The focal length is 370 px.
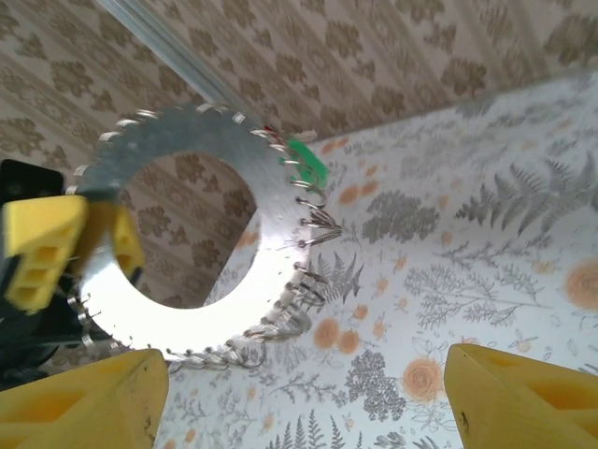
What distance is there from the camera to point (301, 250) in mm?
186

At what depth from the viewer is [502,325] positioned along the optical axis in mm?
336

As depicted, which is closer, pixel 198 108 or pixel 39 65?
pixel 198 108

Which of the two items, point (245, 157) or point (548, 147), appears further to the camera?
point (548, 147)

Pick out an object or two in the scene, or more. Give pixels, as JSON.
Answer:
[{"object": "green tag", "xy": [307, 164]}, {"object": "keyring", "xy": [248, 200]}]

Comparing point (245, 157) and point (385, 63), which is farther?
point (385, 63)

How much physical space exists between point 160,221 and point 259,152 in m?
0.651

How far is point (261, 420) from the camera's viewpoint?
0.469 metres

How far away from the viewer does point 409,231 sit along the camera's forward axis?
1.565 ft

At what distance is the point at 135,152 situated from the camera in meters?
0.203

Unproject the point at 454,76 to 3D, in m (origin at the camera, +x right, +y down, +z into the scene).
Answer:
(0.233, -0.225, 0.552)

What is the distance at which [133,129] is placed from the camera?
0.658ft

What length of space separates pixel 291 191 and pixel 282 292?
5.1cm

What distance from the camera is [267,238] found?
0.628 ft

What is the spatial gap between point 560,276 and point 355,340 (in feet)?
0.732

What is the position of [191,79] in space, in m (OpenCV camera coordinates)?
(-0.245, -0.321, 0.804)

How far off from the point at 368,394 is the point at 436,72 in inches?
18.52

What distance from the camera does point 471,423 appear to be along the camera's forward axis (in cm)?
8.1
